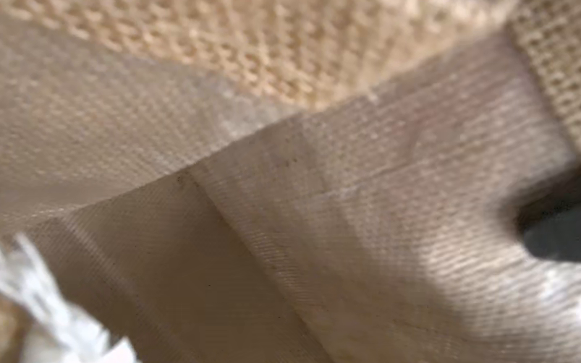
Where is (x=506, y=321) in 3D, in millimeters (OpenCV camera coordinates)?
(60, 39, 153)

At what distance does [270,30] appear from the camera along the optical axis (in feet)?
0.210

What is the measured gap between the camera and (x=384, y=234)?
0.510 ft

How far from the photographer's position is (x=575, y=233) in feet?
0.368

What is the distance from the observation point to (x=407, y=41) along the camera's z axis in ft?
0.221

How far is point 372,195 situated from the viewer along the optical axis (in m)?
0.149

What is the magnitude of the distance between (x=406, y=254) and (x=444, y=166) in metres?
0.033

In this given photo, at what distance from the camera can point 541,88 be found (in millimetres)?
114

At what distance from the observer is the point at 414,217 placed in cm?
14.6

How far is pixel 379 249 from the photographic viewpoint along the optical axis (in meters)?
0.162

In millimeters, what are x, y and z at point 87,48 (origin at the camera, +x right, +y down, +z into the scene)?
(-27, -16, 62)

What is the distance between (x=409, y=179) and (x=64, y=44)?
0.330 ft

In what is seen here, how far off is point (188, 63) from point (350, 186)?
0.303 feet

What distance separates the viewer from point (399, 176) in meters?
0.141

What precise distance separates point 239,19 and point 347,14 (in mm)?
13

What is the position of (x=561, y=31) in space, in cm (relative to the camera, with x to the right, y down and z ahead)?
(4.7, -2.4, 10.6)

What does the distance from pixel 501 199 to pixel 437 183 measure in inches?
0.56

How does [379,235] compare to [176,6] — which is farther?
[379,235]

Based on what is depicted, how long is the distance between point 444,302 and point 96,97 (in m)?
0.126
